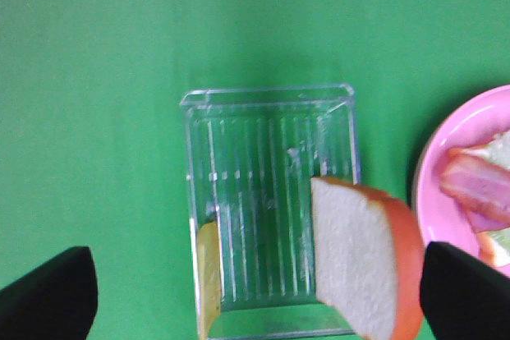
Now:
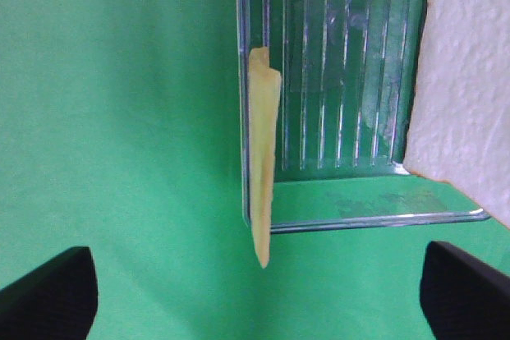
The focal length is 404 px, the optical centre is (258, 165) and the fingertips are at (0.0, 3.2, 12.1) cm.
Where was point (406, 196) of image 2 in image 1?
[314, 318]
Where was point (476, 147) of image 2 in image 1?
[340, 282]
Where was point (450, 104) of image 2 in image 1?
[328, 255]
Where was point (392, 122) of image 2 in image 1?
[305, 267]
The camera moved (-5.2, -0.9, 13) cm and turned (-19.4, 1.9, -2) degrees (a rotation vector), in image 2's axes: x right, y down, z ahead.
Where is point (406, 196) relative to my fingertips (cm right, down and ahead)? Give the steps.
In image 1: (314, 318)
Lens distortion: small
With the camera's turn undone = (314, 318) rotated by (19.4, -1.9, 2) degrees = (294, 176)
Parallax in x = 294 - 406 = -112 px
Pixels from centre = 294 - 258 = 36 px
Depth = (focal length * move right - pixels from centre * move ahead) / parallax = (404 * (-5.2) - 36 * 13) / (-112) = (-2100.8 - 468) / (-112) = -2568.8 / (-112) = 22.9 cm
Right of the camera = (x - centre x) * depth / focal length = (406 - 258) * 22.9 / 404 = 8.4 cm
Down from the camera = (y - centre y) * depth / focal length = (196 - 165) * 22.9 / 404 = 1.8 cm
Offset = (right, down, depth) - fingertips = (8.4, 1.8, 22.9) - (0.0, 3.2, 12.1) = (8.4, -1.4, 10.8) cm
Between the fingers? no
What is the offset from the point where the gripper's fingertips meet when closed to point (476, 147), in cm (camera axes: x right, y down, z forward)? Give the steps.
In image 1: (340, 282)
Lens distortion: small
With the camera's turn undone = (340, 282) rotated by (19.4, -1.9, 2) degrees = (322, 144)
Parallax in x = 322 - 476 = -154 px
Pixels from centre = 322 - 258 = 64 px
Depth = (focal length * move right - pixels from centre * move ahead) / parallax = (404 * (-5.2) - 64 * 13) / (-154) = (-2100.8 - 832) / (-154) = -2932.8 / (-154) = 19.0 cm
Right of the camera ~ 10.1 cm
Down from the camera ~ -0.9 cm
Offset = (right, down, depth) - fingertips = (10.1, -0.9, 19.0) - (0.0, 3.2, 12.1) = (10.1, -4.1, 6.9) cm
Between the fingers? no
